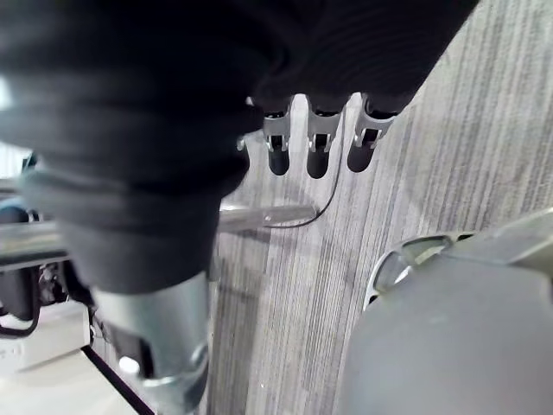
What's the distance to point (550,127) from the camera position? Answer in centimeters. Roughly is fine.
~41 centimeters
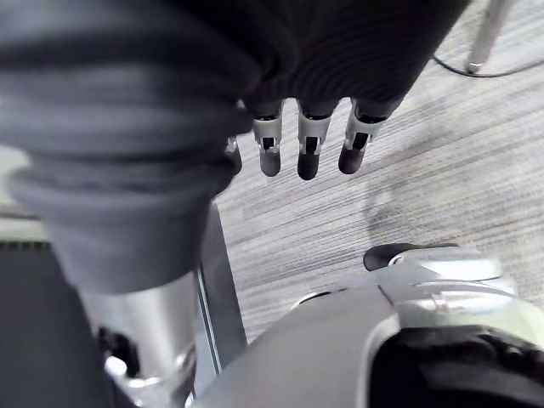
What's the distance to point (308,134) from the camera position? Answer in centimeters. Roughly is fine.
~15 centimeters
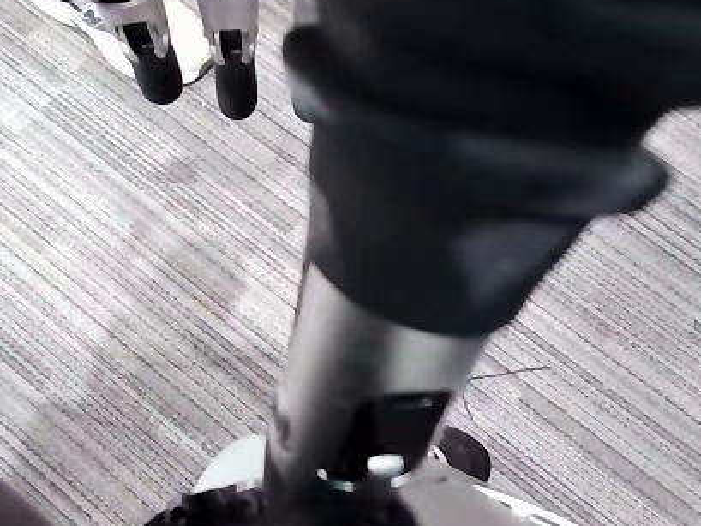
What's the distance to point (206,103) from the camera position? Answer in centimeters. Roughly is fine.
~60 centimeters
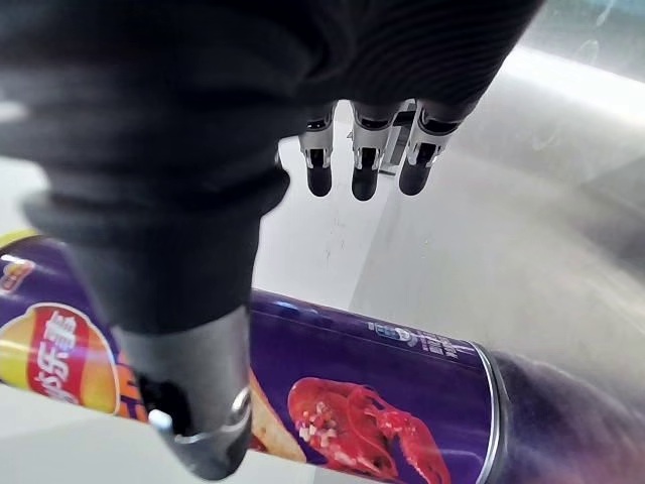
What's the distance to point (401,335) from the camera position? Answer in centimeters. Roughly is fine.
~13 centimeters
